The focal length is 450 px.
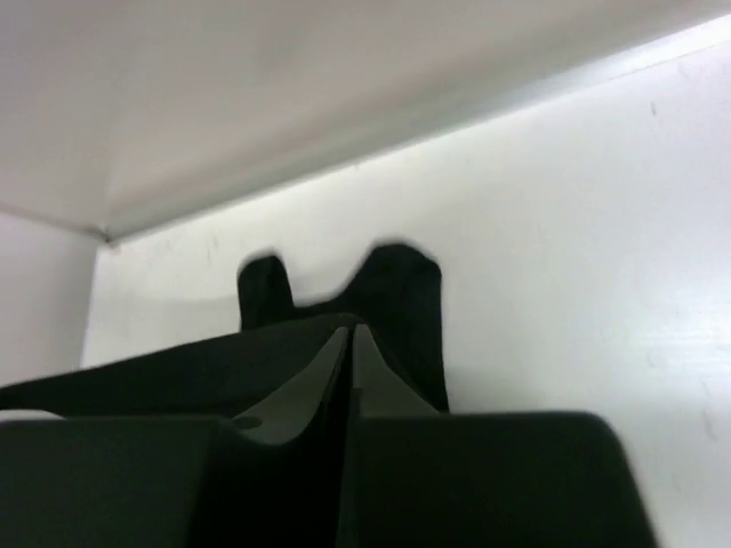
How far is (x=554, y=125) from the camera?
0.343m

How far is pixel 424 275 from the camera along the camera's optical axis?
37.7 cm

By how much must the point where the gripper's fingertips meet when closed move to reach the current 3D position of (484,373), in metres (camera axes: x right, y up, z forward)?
(0.093, -0.052, 0.186)

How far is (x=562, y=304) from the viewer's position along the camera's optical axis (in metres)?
0.314

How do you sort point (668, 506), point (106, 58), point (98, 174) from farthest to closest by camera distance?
point (98, 174)
point (106, 58)
point (668, 506)

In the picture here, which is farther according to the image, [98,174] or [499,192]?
[98,174]

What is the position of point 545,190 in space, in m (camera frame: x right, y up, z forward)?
(0.134, 0.066, 0.337)

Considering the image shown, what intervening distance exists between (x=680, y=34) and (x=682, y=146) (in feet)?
0.273

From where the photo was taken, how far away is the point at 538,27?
32.1 cm

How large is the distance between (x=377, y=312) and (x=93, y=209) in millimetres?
529

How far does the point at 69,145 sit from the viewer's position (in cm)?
48.8

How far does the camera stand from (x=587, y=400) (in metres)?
0.294

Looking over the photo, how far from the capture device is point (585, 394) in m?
0.295

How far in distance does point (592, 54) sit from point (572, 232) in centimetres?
13.8

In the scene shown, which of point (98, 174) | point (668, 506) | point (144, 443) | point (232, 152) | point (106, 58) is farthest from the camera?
point (98, 174)

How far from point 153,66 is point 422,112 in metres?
0.231

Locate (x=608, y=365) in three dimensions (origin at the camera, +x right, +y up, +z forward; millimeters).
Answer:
(157, -57, 291)

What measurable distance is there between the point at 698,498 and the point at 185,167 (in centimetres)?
56.1

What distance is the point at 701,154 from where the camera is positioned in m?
0.285

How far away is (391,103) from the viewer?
407 mm

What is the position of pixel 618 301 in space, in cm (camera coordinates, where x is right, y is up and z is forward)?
(16.6, -1.6, 29.5)

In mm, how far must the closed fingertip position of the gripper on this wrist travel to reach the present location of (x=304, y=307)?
297

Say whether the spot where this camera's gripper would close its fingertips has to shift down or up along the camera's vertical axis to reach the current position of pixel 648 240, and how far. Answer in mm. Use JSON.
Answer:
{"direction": "up", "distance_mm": 44}

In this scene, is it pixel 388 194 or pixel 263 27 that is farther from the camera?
pixel 388 194

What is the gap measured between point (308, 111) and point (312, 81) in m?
0.043

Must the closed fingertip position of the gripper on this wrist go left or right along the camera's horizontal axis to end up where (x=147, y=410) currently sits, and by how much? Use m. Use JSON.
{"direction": "left", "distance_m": 0.152}

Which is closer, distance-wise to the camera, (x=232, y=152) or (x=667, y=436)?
(x=667, y=436)
